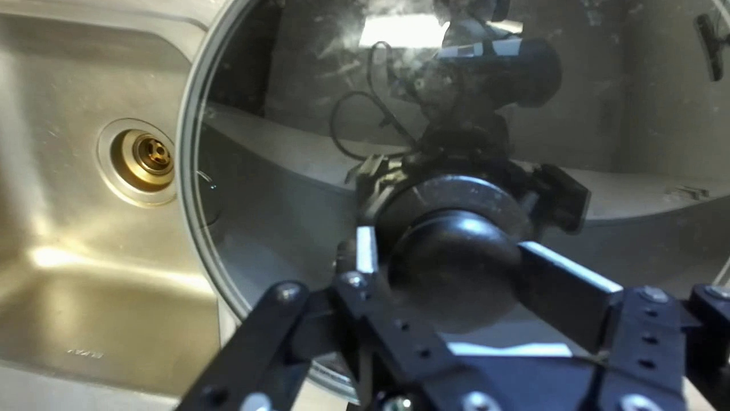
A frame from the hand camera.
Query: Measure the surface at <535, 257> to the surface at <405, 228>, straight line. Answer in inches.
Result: 1.9
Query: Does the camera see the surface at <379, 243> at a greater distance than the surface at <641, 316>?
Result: Yep.
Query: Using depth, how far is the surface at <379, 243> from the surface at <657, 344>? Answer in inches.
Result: 3.9
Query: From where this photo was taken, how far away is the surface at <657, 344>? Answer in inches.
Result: 3.6
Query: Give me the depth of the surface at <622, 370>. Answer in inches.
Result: 3.2
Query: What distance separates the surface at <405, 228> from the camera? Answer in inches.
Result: 6.6
